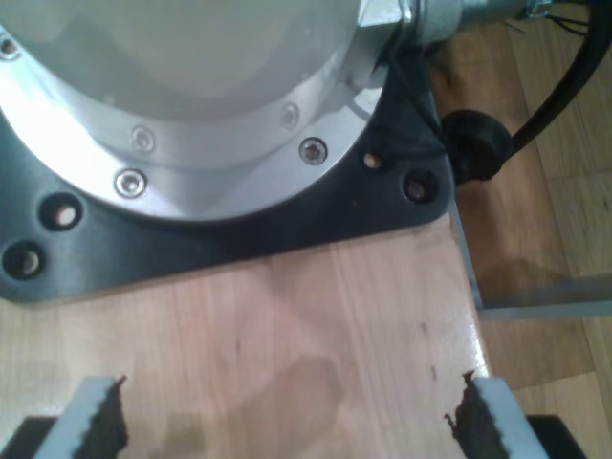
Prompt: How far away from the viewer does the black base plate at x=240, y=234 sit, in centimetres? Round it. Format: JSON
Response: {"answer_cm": 17}

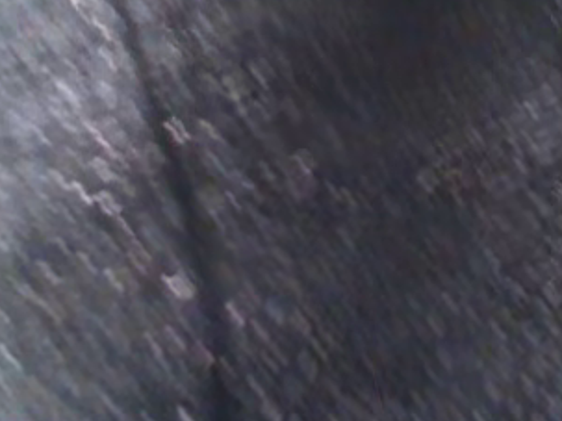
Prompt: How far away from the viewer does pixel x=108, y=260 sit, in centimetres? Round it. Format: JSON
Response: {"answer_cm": 33}

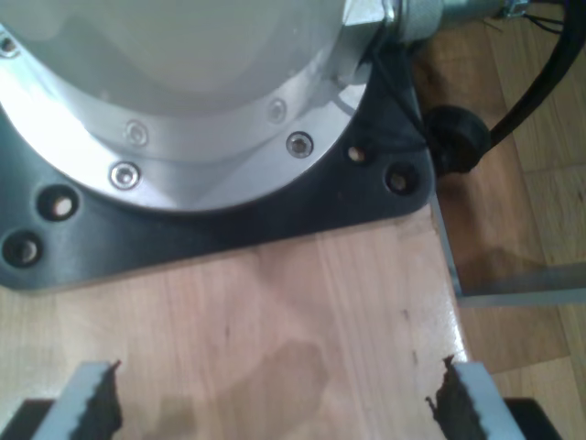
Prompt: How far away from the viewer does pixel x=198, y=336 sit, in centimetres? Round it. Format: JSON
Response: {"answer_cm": 18}

